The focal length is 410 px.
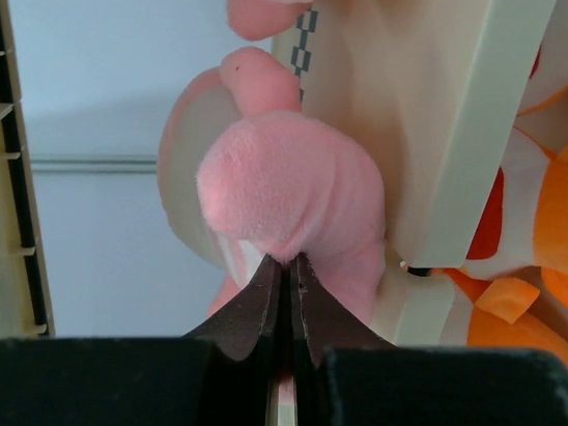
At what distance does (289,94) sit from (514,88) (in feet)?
0.268

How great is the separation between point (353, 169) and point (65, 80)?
0.607 m

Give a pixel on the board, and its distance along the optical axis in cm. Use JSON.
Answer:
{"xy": [464, 87], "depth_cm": 12.1}

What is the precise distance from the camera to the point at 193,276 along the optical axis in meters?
0.808

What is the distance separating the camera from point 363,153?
0.495ft

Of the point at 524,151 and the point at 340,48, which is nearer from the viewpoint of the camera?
the point at 340,48

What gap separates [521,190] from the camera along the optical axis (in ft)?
0.836

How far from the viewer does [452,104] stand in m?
0.126

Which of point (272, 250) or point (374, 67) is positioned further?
point (374, 67)

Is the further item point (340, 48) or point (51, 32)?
point (51, 32)

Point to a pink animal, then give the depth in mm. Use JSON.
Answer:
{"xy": [287, 189], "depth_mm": 131}

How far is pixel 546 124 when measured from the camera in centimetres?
28.9

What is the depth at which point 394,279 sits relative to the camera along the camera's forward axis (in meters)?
0.162

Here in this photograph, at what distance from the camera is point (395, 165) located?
6.19 inches

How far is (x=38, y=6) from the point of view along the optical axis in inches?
19.24

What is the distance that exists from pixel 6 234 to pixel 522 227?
0.361 metres

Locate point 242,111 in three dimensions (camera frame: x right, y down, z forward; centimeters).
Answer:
(-1.7, -4.1, 16.5)

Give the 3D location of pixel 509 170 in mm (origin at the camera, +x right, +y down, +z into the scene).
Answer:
(150, -28, 263)

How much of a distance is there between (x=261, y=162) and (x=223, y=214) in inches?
0.80
